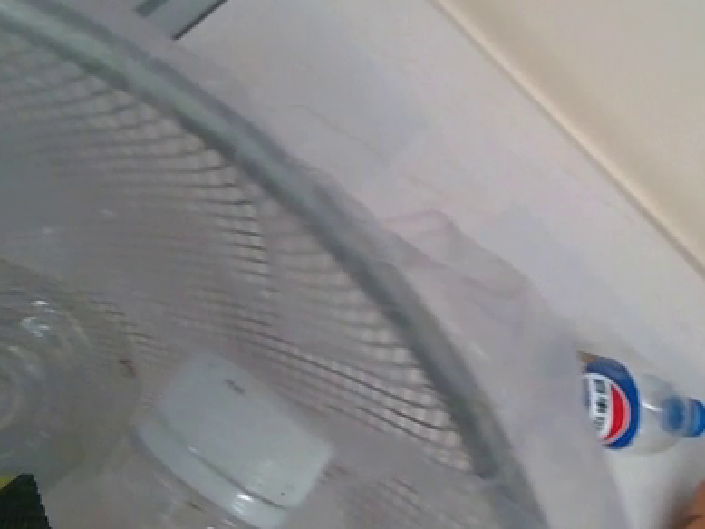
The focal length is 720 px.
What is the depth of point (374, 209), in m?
0.491
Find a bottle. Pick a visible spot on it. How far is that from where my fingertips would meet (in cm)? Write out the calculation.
Where the fingertips would meet: pixel (391, 510), depth ≈ 9.4 cm
Bottle: pixel (638, 413), depth ≈ 48.0 cm
Forward = object depth − fingertip depth = 48.0 − 9.4 = 38.6 cm
Right of the fingertips ≈ 17.3 cm
Down from the fingertips ≈ 7.9 cm
Straight-line distance = √(forward² + right² + down²) = √(38.6² + 17.3² + 7.9²) = 43.0 cm
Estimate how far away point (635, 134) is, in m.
0.637
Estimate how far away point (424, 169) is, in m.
0.530
